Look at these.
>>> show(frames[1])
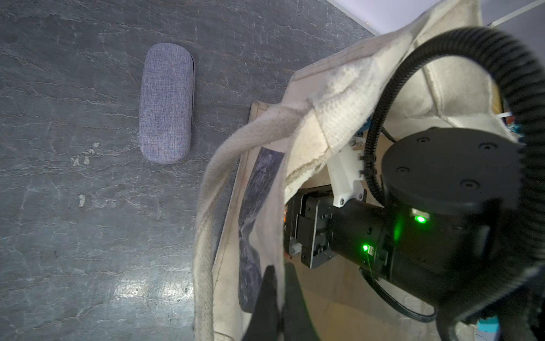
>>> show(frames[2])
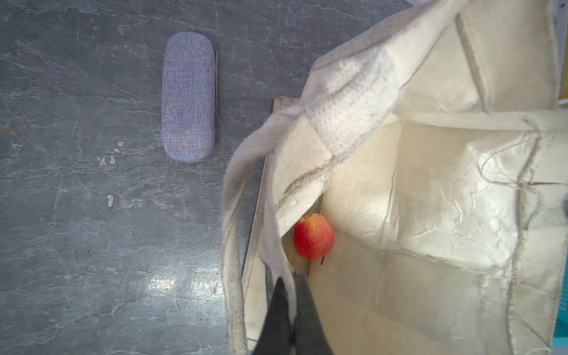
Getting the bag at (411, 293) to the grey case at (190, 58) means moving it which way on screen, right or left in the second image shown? left
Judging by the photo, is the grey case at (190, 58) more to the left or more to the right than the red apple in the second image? left
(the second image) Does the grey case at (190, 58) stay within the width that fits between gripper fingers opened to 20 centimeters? Yes
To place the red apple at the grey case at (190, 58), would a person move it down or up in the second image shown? up
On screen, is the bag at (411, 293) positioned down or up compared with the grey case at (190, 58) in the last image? down
